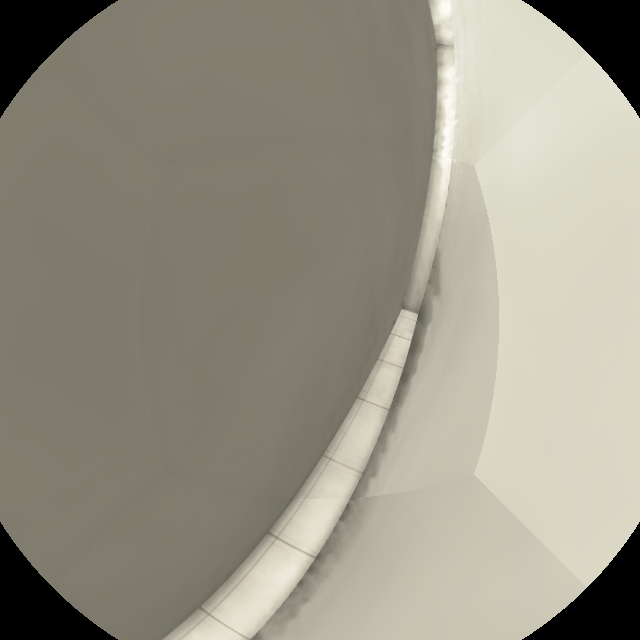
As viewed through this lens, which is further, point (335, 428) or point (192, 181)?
point (335, 428)

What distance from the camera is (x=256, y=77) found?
0.072 metres

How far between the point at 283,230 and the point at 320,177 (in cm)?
6.6

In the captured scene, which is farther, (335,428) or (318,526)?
(335,428)

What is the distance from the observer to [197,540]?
0.148 m

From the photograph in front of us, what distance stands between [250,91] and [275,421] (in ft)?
0.986

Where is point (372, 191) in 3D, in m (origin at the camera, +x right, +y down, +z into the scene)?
(0.079, -0.193, 0.299)

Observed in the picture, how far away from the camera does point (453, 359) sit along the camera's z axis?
17.6cm

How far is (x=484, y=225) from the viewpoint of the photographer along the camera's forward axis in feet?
0.547

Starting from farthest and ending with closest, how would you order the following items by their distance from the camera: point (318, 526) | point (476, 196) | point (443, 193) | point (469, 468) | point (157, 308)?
1. point (443, 193)
2. point (318, 526)
3. point (476, 196)
4. point (157, 308)
5. point (469, 468)

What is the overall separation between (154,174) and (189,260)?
0.150 ft

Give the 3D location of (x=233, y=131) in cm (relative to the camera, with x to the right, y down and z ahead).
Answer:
(-4.5, -9.8, 8.4)

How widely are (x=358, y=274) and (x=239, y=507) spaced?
1.304ft

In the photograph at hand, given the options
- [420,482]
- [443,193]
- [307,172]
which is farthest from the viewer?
[443,193]

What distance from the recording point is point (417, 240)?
1.451 m

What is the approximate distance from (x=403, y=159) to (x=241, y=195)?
510mm

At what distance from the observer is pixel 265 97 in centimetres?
8.6

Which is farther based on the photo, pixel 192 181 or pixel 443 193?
pixel 443 193

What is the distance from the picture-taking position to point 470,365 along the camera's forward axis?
125 mm

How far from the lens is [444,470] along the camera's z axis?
90 mm

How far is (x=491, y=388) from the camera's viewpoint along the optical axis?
82 mm

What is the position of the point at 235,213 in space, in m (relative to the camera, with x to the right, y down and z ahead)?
(-0.047, -0.059, 0.111)

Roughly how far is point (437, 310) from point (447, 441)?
1.229 feet
